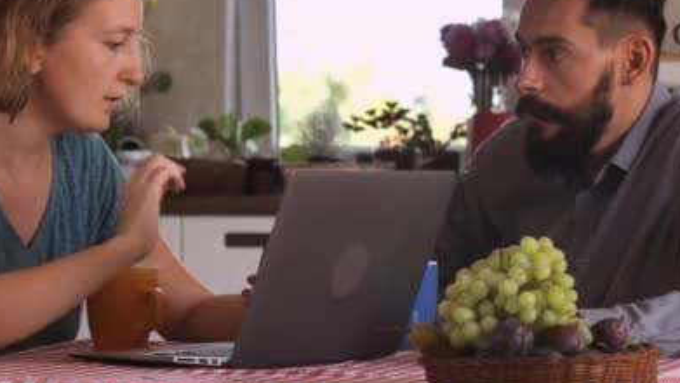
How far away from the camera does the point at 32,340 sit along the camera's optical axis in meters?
2.21

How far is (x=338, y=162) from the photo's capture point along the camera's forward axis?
4418mm

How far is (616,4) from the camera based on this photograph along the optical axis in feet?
7.35

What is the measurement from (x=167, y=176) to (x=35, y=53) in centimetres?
29

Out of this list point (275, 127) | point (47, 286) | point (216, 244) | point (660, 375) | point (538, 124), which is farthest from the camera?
point (275, 127)

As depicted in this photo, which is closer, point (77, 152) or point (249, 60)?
point (77, 152)

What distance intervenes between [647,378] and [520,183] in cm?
91

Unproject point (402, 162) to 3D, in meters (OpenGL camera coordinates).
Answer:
(0.15, 0.07, -4.26)

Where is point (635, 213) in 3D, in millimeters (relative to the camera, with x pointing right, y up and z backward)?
(368, -27, -2197)

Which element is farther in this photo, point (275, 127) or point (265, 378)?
point (275, 127)

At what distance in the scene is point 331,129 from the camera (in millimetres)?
4542

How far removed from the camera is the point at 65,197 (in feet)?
7.51

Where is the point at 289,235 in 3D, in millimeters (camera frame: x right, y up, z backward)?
(-47, -42, -1656)

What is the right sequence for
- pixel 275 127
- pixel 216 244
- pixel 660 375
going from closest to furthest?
pixel 660 375 → pixel 216 244 → pixel 275 127

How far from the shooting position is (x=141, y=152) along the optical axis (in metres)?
4.41

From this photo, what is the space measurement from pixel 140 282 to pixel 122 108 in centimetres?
44

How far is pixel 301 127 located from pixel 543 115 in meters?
2.38

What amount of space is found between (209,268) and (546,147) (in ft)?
6.13

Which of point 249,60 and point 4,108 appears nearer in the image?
point 4,108

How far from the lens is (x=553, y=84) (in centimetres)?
222

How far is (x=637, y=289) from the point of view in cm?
218

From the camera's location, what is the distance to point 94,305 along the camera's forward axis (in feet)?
6.51

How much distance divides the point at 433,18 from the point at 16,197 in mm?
2536
